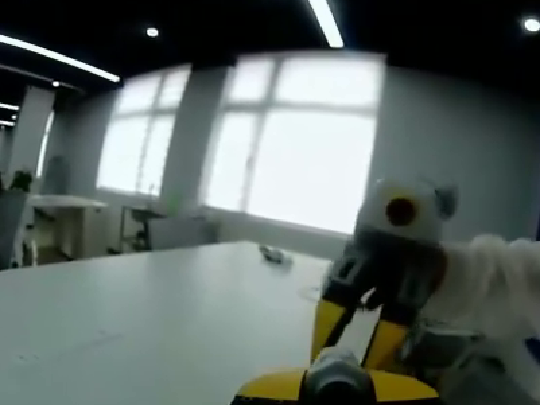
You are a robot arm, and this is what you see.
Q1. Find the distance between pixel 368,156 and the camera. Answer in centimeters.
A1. about 233.8 cm

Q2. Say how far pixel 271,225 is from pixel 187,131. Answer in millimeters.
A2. about 1510 mm

